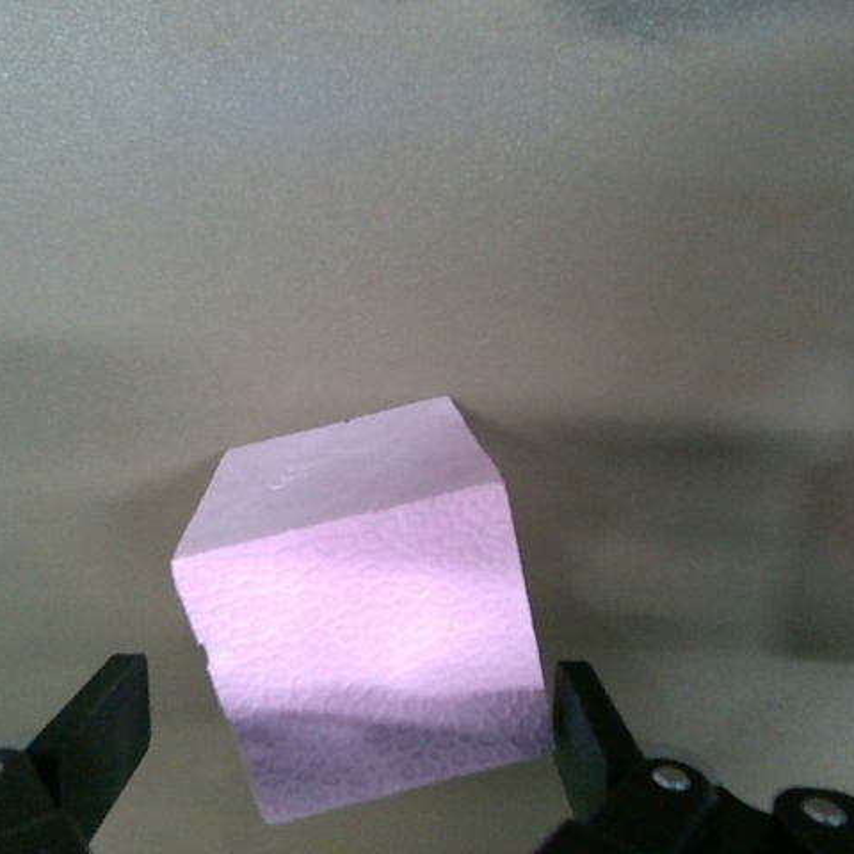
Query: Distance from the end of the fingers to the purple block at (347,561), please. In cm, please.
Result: 6.2 cm.
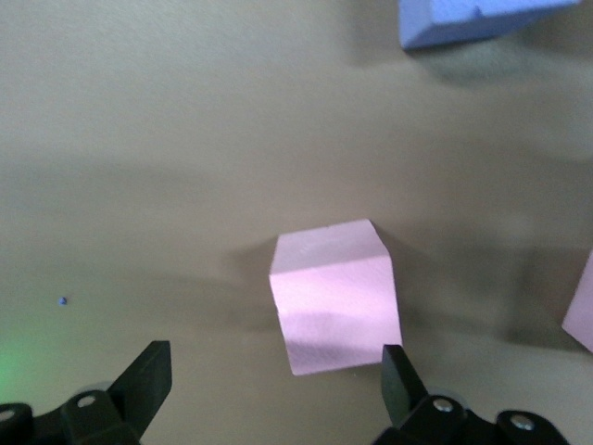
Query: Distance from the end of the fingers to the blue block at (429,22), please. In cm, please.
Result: 16.1 cm.
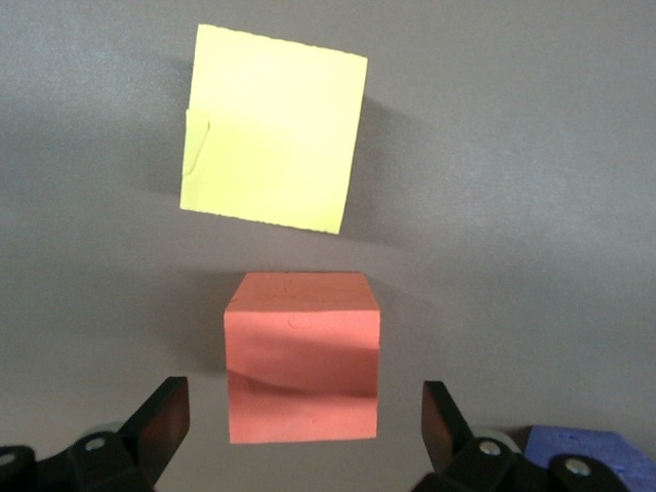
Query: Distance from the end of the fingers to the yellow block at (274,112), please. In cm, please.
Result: 11.4 cm.
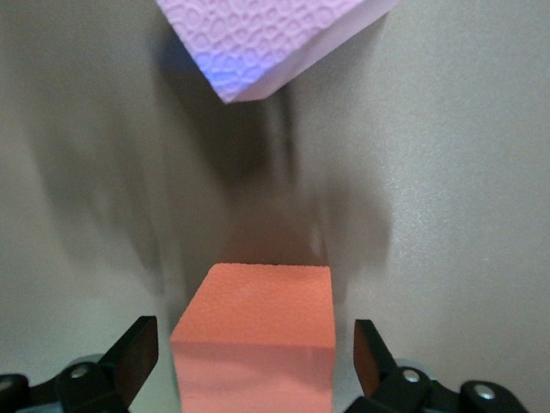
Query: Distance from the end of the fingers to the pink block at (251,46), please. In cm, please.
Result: 13.3 cm.
